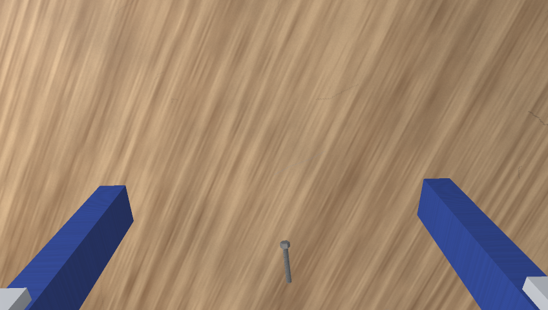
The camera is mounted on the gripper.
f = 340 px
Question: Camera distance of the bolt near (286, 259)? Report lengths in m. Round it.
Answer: 0.24 m

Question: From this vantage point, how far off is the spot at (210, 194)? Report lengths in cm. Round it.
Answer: 24 cm

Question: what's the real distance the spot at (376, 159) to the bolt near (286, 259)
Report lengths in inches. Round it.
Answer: 4 in

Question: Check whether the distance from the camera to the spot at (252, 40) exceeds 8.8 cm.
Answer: yep

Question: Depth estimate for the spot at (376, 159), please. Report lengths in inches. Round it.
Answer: 9 in

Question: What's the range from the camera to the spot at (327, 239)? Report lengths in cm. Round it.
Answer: 24 cm

